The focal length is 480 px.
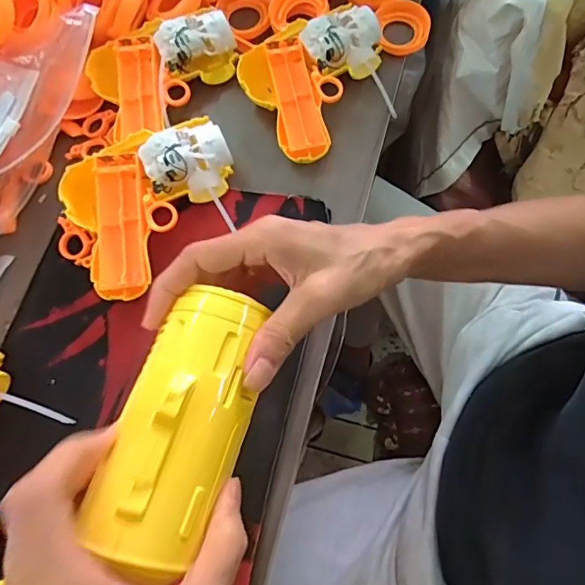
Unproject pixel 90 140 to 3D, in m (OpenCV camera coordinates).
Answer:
(-0.181, -0.142, 0.454)

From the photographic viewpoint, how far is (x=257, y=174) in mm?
427

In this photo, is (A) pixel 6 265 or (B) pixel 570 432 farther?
(A) pixel 6 265

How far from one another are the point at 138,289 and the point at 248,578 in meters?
0.215

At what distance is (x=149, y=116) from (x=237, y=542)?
355 mm

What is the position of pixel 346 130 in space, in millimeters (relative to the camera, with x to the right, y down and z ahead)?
(52, -153, 427)

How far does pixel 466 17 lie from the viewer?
0.446m

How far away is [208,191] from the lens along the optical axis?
397 mm

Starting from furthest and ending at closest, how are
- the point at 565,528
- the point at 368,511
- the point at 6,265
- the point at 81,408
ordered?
the point at 368,511
the point at 6,265
the point at 81,408
the point at 565,528

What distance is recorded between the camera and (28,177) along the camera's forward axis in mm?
451

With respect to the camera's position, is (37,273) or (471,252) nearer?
(471,252)

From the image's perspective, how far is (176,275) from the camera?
0.262 m

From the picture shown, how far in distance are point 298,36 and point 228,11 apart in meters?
0.114

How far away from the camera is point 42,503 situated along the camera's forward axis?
0.683ft

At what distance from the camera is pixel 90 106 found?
44.9 cm

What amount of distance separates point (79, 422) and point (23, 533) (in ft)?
0.652

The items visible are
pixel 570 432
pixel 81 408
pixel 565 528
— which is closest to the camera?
pixel 565 528

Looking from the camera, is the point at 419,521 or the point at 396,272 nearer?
the point at 396,272

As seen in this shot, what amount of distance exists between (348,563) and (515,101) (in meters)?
0.472

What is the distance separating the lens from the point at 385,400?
56.2 cm

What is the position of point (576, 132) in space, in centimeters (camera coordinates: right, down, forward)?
(30.9, -17.4, 46.2)

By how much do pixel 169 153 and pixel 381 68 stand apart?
216 millimetres

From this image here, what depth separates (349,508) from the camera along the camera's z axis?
0.490m
